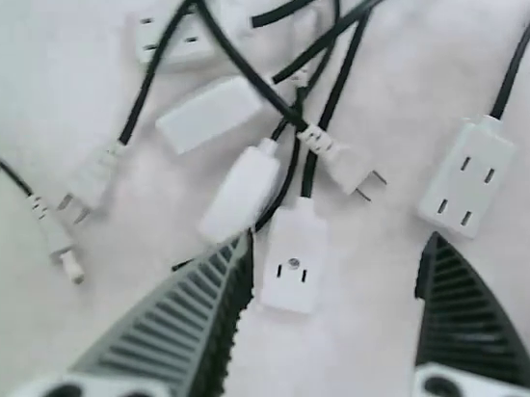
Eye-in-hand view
Tip to tip, the plain white block at column 212, row 108 measures about 1.7 inches.
The plain white block at column 212, row 108 is approximately 0.8 inches in width.
The distance of the white double outlet block at column 463, row 180 from the white single outlet socket at column 293, row 263 is about 3.4 inches.
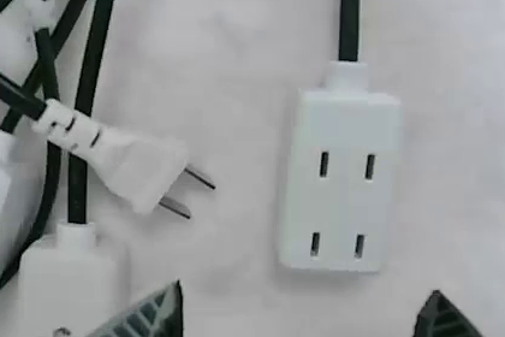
Tip to tip, the white outlet socket at column 340, row 182 measures about 2.4 inches.
The white outlet socket at column 340, row 182 is approximately 1.2 inches in width.
The distance of the white outlet socket at column 340, row 182 from the white two-prong plug at column 132, row 164 is about 2.3 inches.
